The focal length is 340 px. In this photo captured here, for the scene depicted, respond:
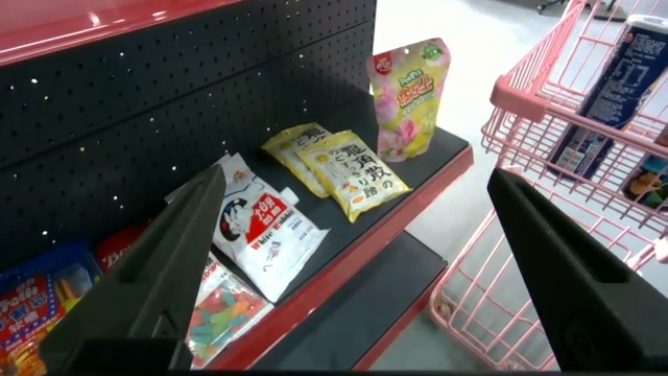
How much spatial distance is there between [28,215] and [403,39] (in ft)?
7.55

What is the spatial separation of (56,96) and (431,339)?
0.87m

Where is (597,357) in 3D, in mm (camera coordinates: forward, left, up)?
(75, -59, -36)

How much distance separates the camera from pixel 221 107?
0.56m

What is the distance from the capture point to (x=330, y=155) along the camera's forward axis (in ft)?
2.00

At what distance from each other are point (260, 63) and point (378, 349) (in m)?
0.66

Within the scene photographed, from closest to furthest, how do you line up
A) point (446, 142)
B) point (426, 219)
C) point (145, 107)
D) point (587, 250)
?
point (587, 250)
point (145, 107)
point (446, 142)
point (426, 219)

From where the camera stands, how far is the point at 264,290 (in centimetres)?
45.2

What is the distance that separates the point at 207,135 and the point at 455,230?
81.9 cm

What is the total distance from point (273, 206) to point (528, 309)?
73.9cm

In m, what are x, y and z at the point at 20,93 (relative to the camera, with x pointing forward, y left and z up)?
(0.379, 0.347, 0.115)

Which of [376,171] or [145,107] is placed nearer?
[145,107]

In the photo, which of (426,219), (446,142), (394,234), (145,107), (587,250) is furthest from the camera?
(426,219)

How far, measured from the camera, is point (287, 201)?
0.53 m

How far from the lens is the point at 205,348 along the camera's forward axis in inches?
15.76

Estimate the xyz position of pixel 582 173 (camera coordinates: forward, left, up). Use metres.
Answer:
(0.460, -0.341, 0.030)

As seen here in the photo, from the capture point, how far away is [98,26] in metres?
0.15

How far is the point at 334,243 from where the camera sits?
1.685 ft

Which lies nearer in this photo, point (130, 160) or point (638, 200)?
point (638, 200)

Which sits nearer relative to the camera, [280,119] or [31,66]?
[31,66]

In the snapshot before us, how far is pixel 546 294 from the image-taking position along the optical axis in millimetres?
94

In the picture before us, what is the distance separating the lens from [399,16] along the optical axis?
8.480ft

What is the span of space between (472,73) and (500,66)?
9.23 inches
